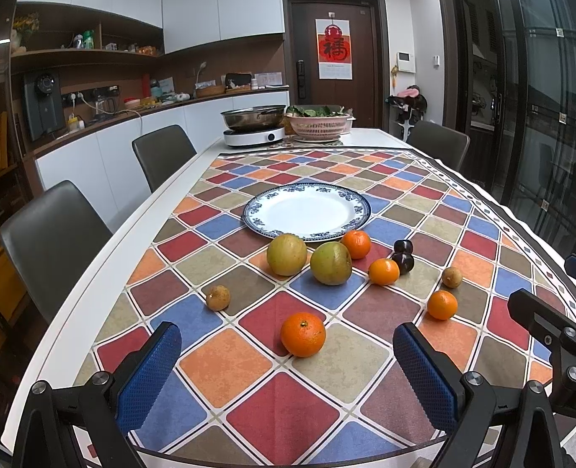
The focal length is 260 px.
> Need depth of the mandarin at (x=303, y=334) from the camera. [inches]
8.0
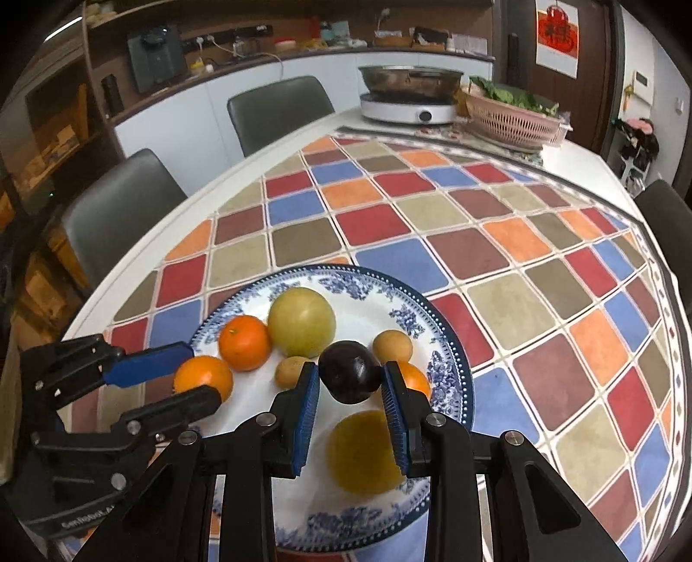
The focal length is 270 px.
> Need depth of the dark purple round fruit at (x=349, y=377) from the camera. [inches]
4.5
